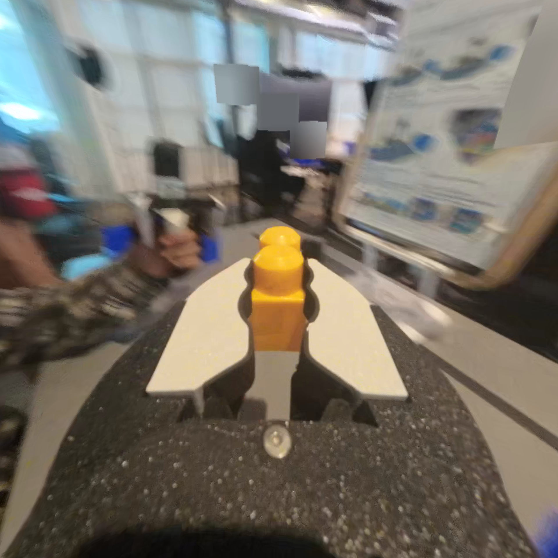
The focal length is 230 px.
Straight-line distance, the spot at [423, 209] to the yellow mega block at [277, 314]: 380mm.
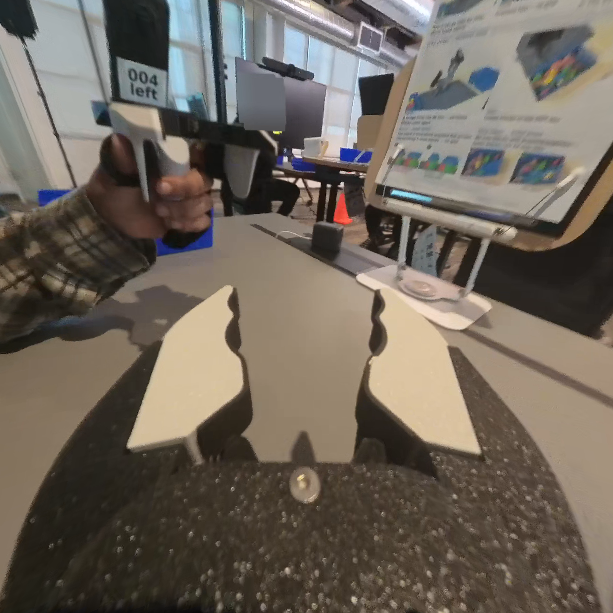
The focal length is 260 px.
Straight-line distance, the spot at [168, 0] to the white stand at [427, 298]: 5814mm.
